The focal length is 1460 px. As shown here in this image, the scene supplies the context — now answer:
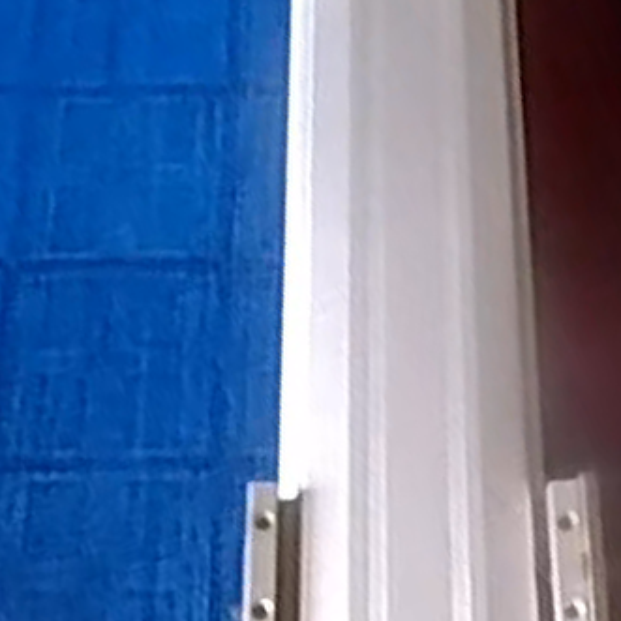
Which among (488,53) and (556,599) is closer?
(556,599)

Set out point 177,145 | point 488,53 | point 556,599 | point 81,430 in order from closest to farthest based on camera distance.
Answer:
point 556,599 < point 488,53 < point 81,430 < point 177,145

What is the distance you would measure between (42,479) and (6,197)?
0.149 meters

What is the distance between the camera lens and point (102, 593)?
0.607 m

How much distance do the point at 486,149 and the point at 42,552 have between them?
251mm

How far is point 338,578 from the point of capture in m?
0.471

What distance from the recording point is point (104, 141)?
718mm

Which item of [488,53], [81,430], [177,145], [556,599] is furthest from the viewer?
[177,145]

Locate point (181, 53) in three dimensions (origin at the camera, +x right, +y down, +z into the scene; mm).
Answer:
(-65, -130, 739)

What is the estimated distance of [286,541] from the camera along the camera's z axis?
1.577 ft

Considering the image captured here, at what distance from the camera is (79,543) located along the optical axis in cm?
61.7

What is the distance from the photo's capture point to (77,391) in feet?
2.136

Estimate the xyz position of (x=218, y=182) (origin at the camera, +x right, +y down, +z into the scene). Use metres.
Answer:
(-0.044, -0.061, 0.699)

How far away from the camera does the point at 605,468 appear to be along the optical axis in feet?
2.021

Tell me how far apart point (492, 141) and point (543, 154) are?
0.130 metres

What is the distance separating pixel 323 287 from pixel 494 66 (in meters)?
0.117

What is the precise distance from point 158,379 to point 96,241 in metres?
0.080

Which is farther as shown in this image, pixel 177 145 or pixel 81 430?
pixel 177 145

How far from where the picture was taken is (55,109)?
0.728 metres

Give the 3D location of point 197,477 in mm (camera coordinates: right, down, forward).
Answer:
(-49, 72, 628)

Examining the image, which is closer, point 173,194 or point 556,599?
point 556,599

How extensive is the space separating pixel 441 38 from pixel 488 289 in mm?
110

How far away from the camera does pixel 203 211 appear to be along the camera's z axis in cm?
69.2
